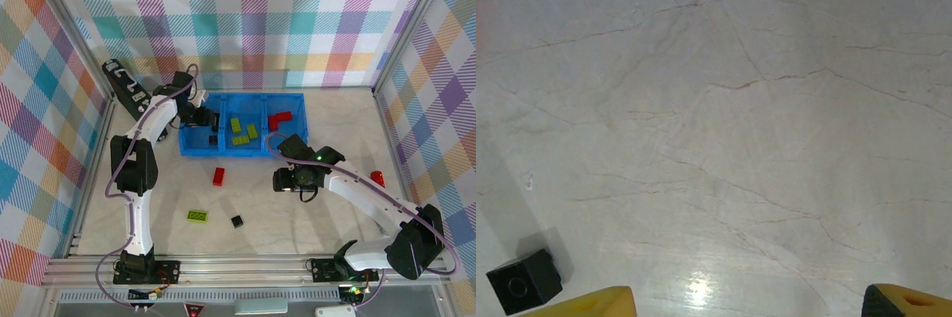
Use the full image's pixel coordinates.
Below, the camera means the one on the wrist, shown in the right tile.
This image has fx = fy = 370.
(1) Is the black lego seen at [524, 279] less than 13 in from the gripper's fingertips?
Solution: Yes.
